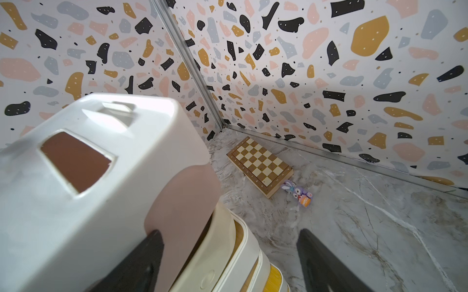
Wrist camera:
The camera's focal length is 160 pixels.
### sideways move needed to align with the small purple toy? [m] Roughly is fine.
right 0.20

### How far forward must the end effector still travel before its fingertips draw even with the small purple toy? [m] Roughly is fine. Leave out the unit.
0.29

